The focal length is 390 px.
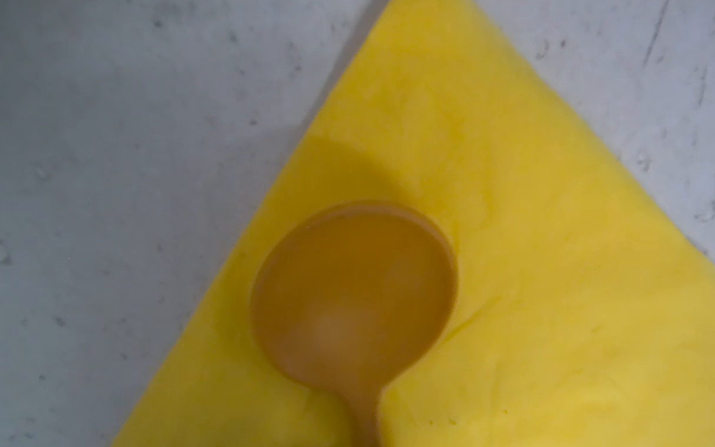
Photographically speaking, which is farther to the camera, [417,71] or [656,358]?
[656,358]

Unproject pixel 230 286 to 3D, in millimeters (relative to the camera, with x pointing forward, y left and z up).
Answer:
(82, 27, -13)

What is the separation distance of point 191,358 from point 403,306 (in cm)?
4.7

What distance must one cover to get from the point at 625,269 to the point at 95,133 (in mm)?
119

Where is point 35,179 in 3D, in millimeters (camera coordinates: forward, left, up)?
(73, 60, 7)

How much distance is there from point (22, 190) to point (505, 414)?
0.117 metres

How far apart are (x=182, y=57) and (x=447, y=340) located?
78 mm

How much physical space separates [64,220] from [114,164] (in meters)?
0.014

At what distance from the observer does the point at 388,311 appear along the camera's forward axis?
78 mm

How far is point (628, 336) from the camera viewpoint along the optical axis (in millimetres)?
101

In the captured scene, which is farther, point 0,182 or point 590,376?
point 590,376

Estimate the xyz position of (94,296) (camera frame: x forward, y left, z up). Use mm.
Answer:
(79, 54, -14)

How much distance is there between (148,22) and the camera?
0.238 feet

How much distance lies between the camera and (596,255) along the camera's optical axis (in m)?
0.095

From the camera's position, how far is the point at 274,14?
76 mm

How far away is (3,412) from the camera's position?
80 millimetres

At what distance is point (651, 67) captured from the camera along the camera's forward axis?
9.1 cm

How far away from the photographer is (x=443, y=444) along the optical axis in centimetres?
9.8

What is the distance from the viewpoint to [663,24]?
0.296 ft

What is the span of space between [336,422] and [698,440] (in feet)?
0.352
